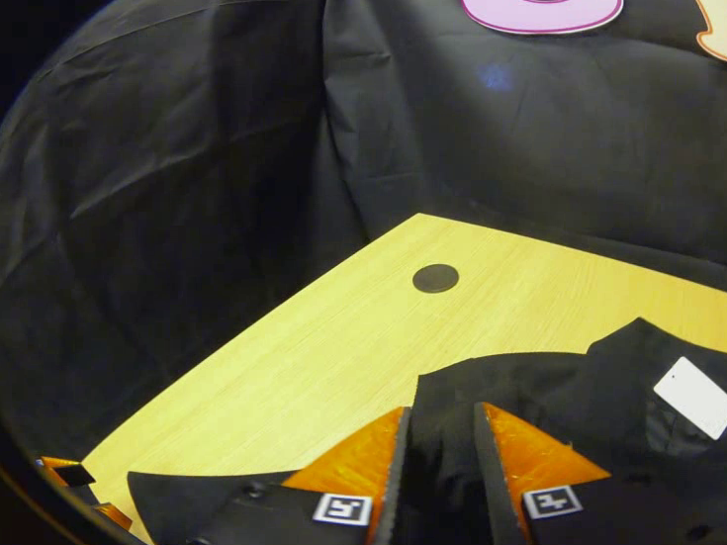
Seen from the camera, the point at (x=528, y=248) lies further off than the long-sleeved button-up garment @ (x=597, y=396) by about 19.7 cm.
The additional distance from the camera to the yellow wooden table @ (x=320, y=356), beyond the white rectangular neck label @ (x=696, y=397), is 16.4 cm.
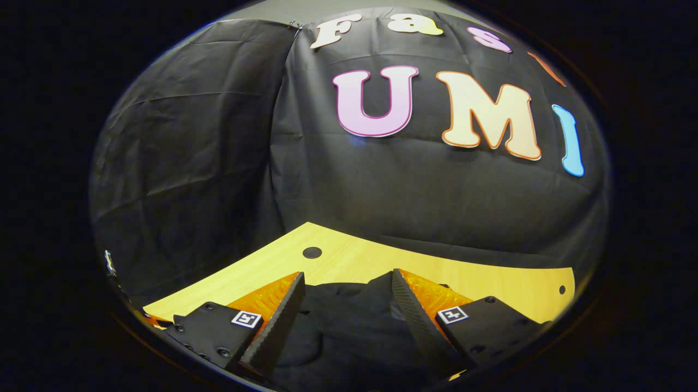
Seen from the camera, the point at (x=315, y=291) lies further off than the black garment @ (x=349, y=332) by about 9.0 cm.
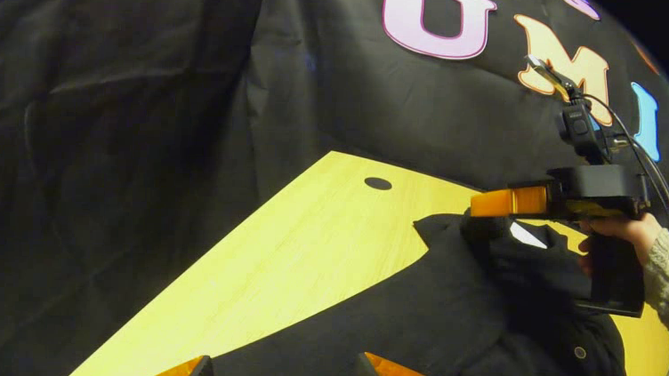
Seen from the camera, the point at (x=197, y=243) lies further off than the point at (x=82, y=252) by about 34.2 cm.
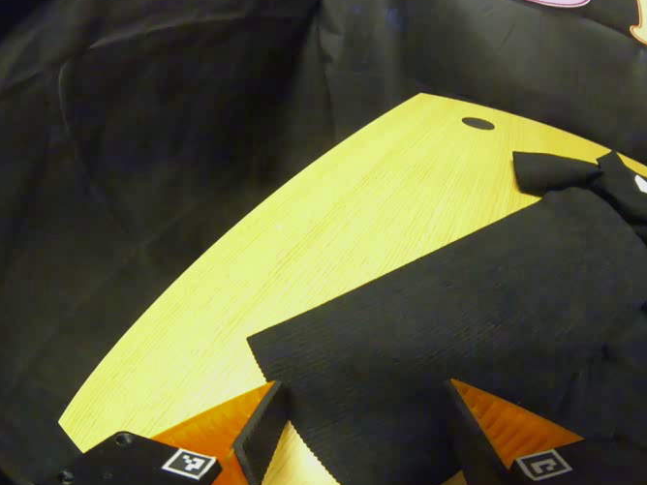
Seen from the camera, the point at (x=328, y=78) lies further off than the point at (x=494, y=129) by about 30.4 cm.
